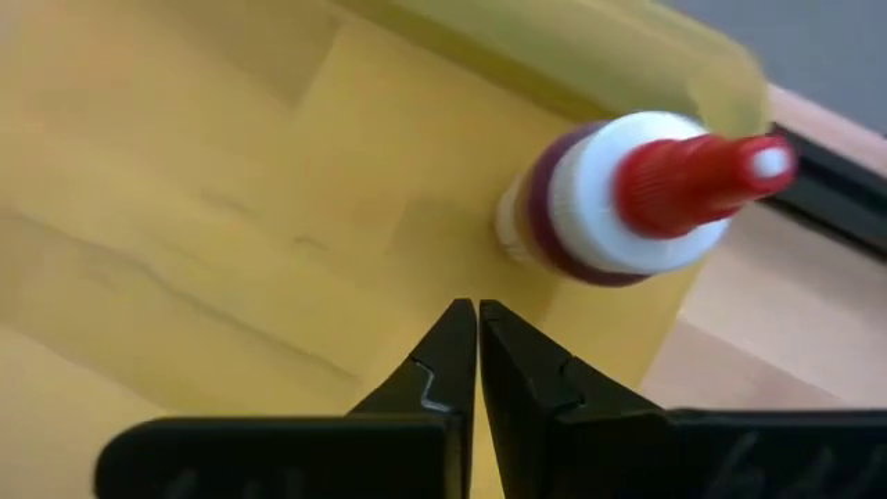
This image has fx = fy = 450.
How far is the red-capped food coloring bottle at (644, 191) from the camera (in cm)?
8.2
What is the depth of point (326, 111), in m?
0.173
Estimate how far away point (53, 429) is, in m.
0.174
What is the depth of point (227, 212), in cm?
17.3
